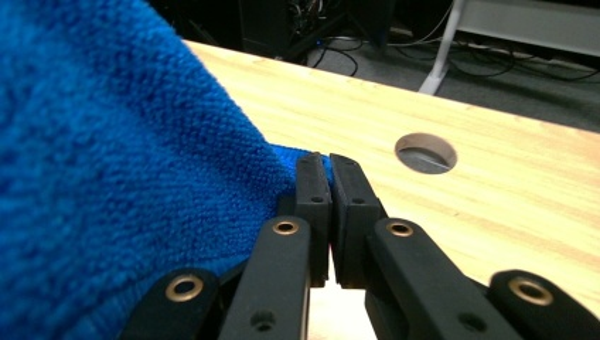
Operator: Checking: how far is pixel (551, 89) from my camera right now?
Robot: roughly 53.7 in
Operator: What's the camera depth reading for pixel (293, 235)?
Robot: roughly 2.7 in
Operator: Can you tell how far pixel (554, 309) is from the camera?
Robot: roughly 2.0 in
